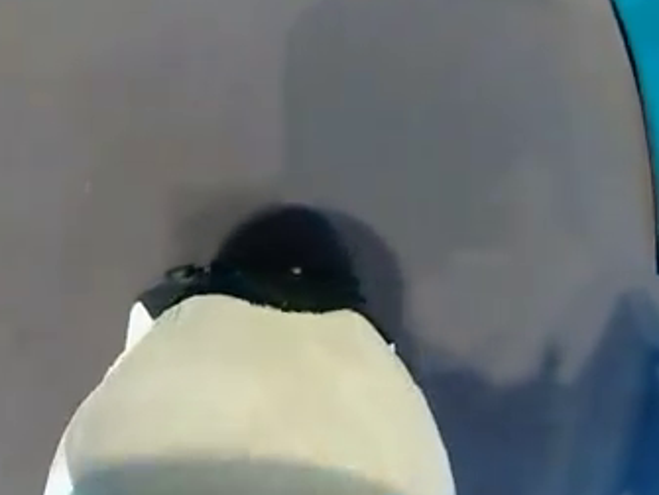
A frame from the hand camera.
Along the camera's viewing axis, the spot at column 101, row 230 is 0.137 m out.
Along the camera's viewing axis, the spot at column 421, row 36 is 0.171 m out.
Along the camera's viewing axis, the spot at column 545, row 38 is 0.187 m out.
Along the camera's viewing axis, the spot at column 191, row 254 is 0.142 m out.
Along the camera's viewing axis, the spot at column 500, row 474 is 0.154 m out.
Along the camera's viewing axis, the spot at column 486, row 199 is 0.166 m out.
